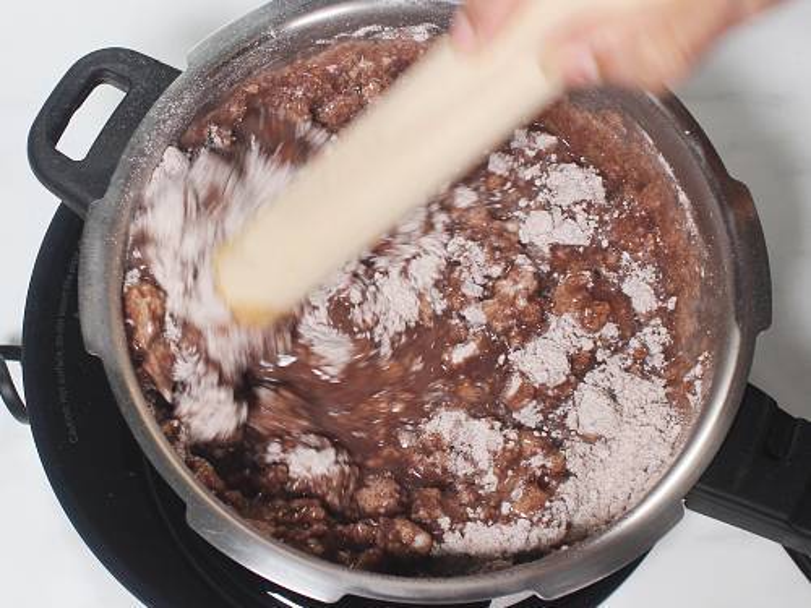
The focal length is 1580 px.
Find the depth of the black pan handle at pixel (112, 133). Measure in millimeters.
548 mm.
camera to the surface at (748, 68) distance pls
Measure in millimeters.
664 mm.
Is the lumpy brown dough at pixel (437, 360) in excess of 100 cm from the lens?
No.
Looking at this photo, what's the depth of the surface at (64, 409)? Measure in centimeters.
57.2 cm.
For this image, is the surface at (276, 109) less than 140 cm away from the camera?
Yes.
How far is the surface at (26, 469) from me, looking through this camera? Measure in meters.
0.607 m.
